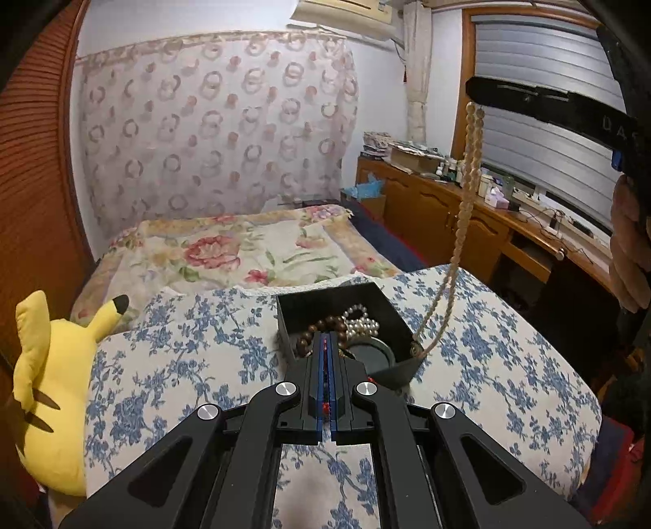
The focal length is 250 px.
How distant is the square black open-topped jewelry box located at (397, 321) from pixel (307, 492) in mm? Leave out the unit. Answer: 207
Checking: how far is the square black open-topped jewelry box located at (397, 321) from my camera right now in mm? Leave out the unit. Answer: 279
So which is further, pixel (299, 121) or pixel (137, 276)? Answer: pixel (299, 121)
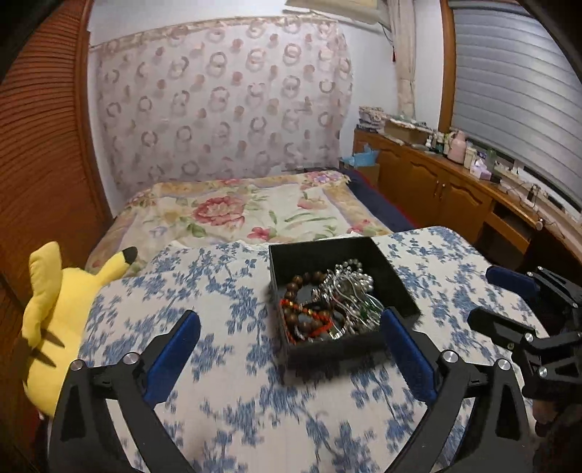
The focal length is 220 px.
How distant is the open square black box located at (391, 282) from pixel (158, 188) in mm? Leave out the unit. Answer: 1292
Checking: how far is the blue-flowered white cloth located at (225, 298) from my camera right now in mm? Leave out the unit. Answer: 263
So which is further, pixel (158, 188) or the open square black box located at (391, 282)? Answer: pixel (158, 188)
